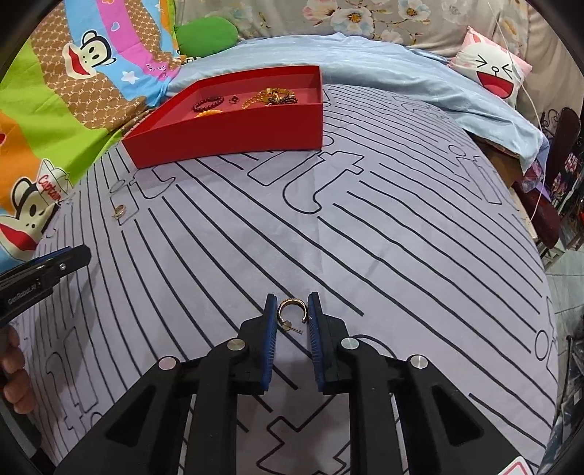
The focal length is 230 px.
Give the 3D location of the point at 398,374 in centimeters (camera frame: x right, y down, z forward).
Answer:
(3.6, 4.5, 6.3)

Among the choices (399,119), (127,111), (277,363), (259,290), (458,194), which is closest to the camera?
(277,363)

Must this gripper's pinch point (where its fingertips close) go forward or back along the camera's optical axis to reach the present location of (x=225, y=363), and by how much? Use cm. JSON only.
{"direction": "back", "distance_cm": 6.6}

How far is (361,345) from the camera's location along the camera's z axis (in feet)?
0.242

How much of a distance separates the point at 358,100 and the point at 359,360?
0.369 m

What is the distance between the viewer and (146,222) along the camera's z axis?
17.9cm

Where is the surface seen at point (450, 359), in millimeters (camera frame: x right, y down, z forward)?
(93, 67, 97)

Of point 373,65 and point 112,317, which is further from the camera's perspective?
point 373,65

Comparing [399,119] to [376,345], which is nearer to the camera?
[376,345]

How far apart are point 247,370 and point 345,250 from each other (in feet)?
0.336

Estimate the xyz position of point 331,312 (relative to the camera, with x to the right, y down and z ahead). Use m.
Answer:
(0.022, 0.038, 0.124)

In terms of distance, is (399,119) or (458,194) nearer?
(458,194)

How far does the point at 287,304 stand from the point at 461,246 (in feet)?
0.449

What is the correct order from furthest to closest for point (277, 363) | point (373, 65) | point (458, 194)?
point (373, 65) > point (458, 194) > point (277, 363)

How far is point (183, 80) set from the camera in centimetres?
43.3

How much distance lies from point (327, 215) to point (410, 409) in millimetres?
136

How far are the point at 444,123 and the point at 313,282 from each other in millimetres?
347

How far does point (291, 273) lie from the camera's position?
141 mm

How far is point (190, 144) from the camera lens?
0.682 feet

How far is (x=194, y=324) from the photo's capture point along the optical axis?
12.5cm

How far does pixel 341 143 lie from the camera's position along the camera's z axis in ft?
0.722

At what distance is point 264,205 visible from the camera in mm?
175

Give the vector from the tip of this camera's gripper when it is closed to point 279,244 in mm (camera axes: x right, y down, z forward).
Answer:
(-10, -37, 25)

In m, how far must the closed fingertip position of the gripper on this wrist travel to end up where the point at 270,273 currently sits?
0.028

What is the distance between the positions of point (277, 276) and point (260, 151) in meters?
0.142

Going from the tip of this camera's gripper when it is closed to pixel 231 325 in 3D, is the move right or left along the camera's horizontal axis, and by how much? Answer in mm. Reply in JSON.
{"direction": "left", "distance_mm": 38}

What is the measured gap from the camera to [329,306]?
126 millimetres
